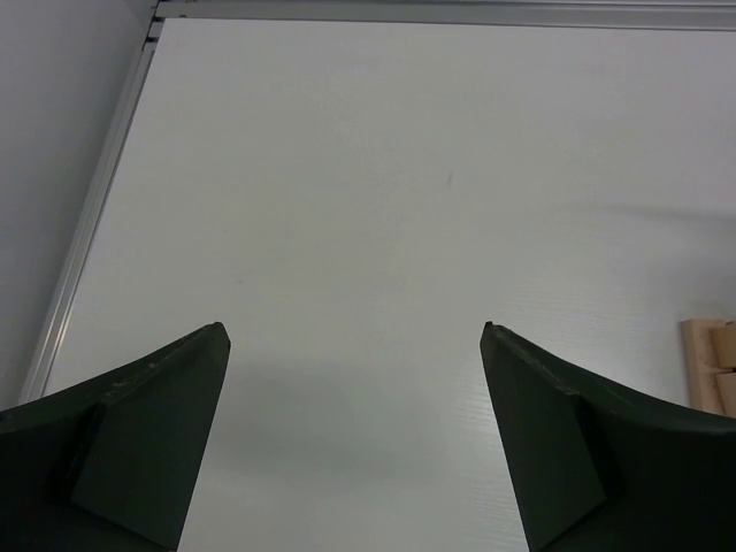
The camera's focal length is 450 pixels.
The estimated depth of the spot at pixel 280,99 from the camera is 462 mm.
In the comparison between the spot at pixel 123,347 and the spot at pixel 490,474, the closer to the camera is the spot at pixel 490,474.
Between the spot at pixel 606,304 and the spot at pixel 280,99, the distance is 365 mm.
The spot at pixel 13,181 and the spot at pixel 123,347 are 221 mm apart.
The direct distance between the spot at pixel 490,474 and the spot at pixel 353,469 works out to 106 mm.
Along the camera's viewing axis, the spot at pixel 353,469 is 354 mm out.
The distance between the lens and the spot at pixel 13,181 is 456 mm.
